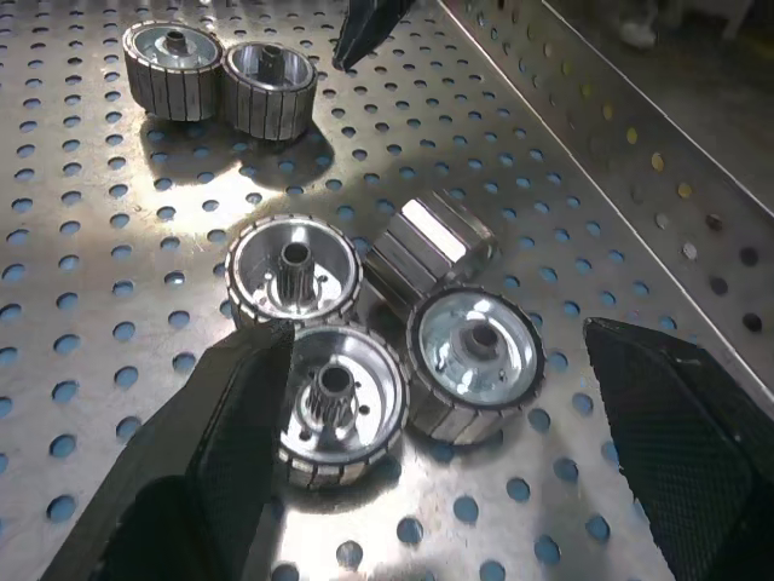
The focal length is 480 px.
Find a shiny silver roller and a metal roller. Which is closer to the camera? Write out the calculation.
Shiny silver roller: at (474, 350), depth ≈ 12.5 cm
Metal roller: at (173, 59), depth ≈ 18.4 cm
Compare the depths: 12.5 < 18.4
Answer: shiny silver roller
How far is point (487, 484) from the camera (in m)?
0.130
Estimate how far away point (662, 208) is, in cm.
19.6
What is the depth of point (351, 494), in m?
0.125
